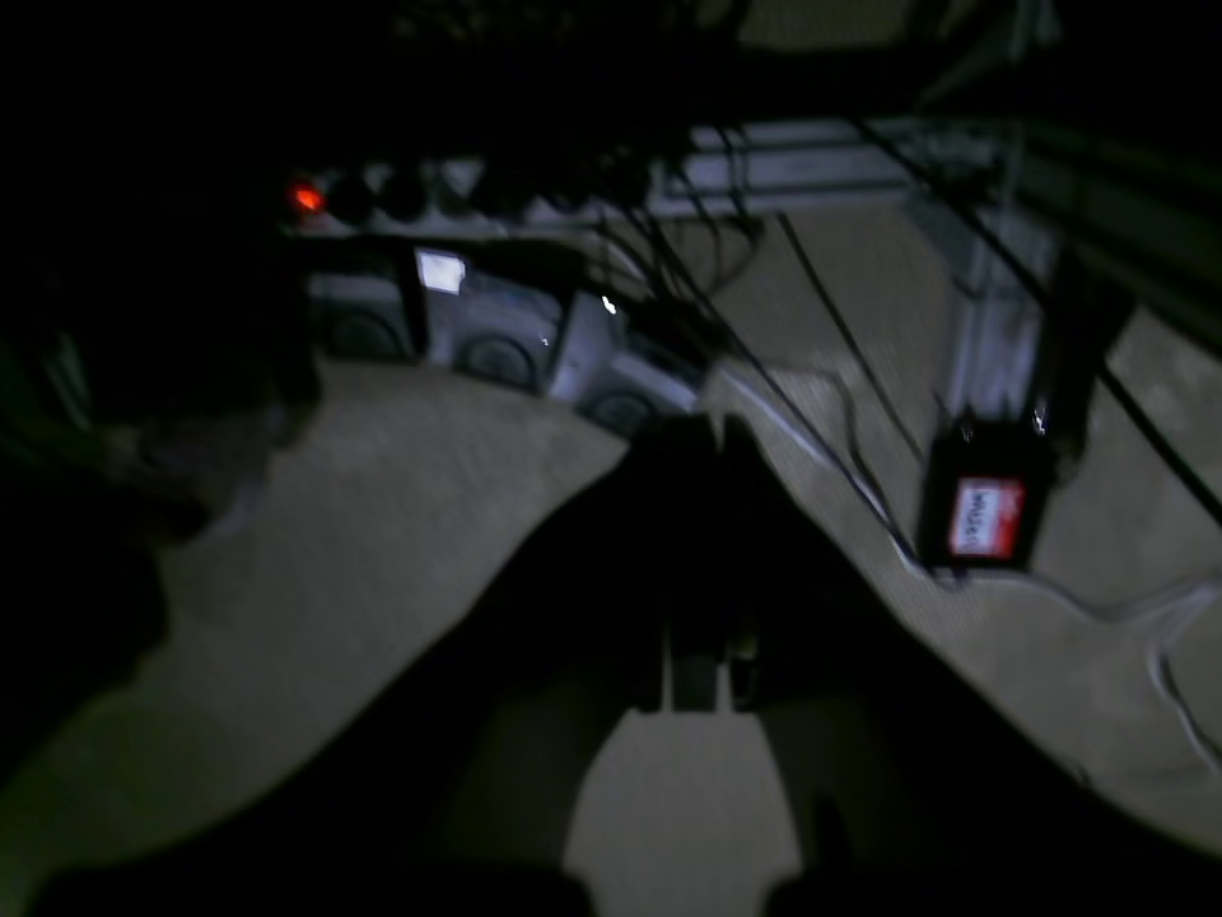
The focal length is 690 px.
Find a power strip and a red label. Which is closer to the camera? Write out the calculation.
Power strip: at (467, 205), depth ≈ 49.5 cm
Red label: at (988, 510), depth ≈ 60.3 cm
Depths: 49.5 < 60.3
Closer to the camera: power strip
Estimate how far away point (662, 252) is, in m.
0.600
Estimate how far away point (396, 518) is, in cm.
82.1
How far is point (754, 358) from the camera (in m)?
0.654
